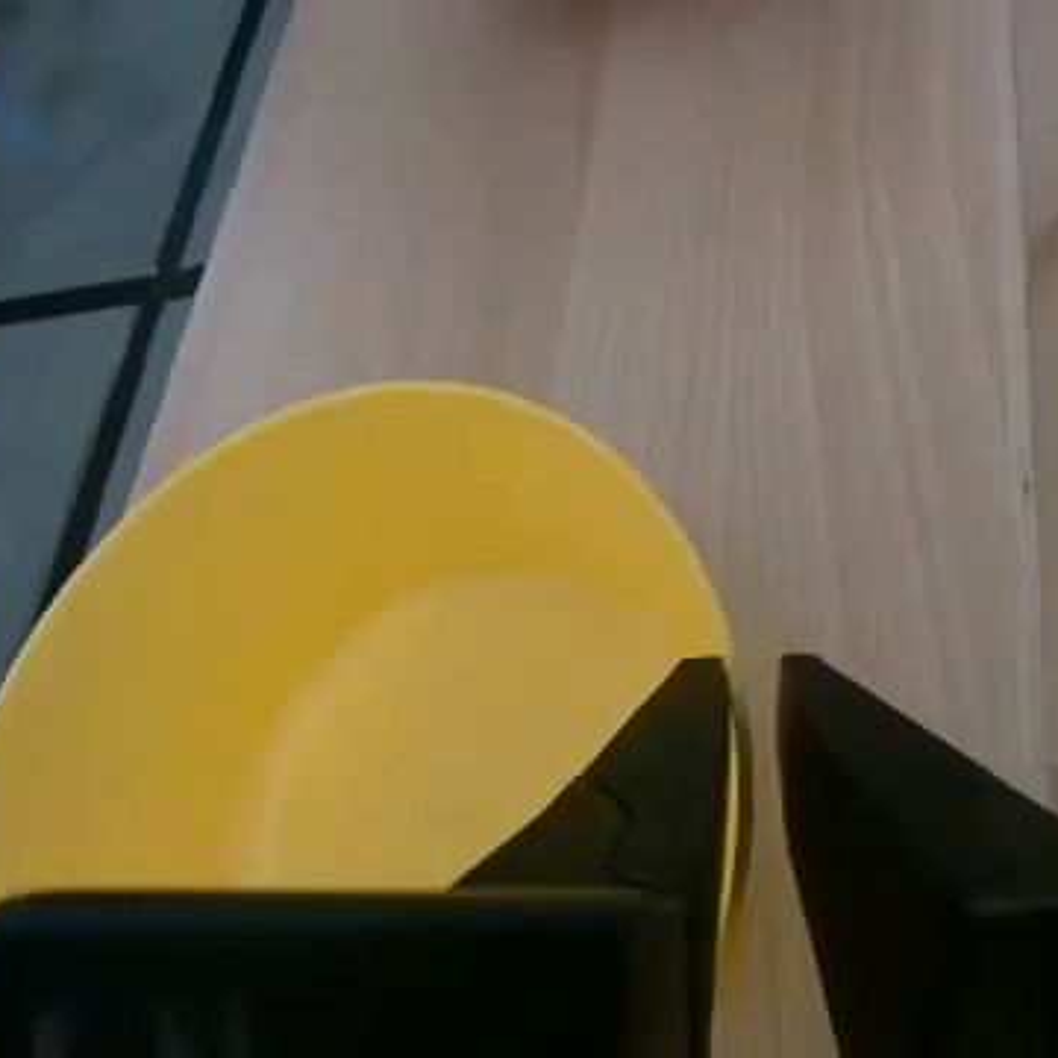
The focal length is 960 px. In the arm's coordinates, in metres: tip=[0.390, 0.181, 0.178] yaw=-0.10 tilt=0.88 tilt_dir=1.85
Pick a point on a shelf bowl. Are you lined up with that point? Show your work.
Shelf bowl: pixel (357, 692)
Going straight down, the gripper lands at: (844, 769)
Error right in the picture ~ -0.076 m
Error up in the picture ~ 0.015 m
Picture right, in the arm's axes = (cos(yaw), sin(yaw)) = (cos(-0.10), sin(-0.10)) = (0.995, -0.100)
Picture up, in the arm's axes = (-sin(yaw), cos(yaw)) = (0.100, 0.995)
Move = error right * picture right + error up * picture up = -0.076 * (0.995, -0.100) + 0.015 * (0.100, 0.995) = (-0.074, 0.023) m
Target = tip + move = (0.390, 0.181) + (-0.074, 0.023) = (0.316, 0.204) m
Distance to move = sqrt((-0.074)**2 + 0.023**2) = 0.077 m
Lined up (within 0.02 m)? 0.077 >= 0.02, so no
